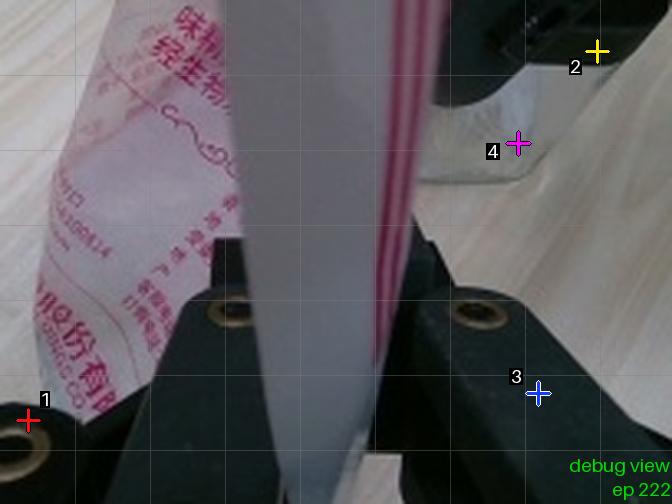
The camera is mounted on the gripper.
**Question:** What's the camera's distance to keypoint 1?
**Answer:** The depth is 2.5 in.

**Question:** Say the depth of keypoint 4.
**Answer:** Keypoint 4 sits about 8.7 in away.

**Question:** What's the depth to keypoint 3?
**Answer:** 2.7 in from the camera.

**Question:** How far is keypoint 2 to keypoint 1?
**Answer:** ~6.3 in

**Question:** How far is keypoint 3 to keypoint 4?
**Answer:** About 6.5 in.

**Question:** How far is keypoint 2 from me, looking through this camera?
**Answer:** Approximately 7.0 in.

